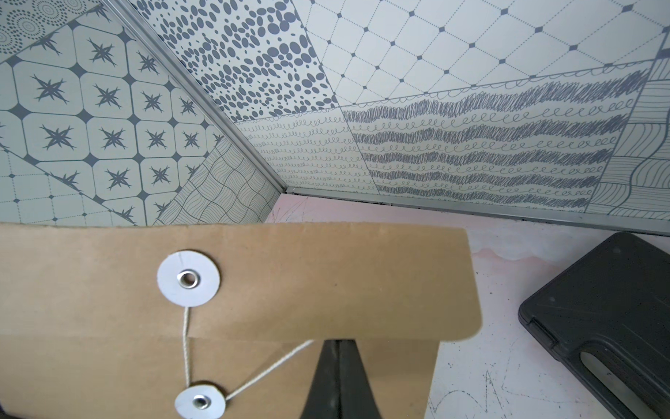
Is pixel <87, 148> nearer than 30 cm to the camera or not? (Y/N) N.
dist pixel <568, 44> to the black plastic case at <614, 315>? About 31.4 cm.
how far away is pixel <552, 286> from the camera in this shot About 35.3 cm from the camera.
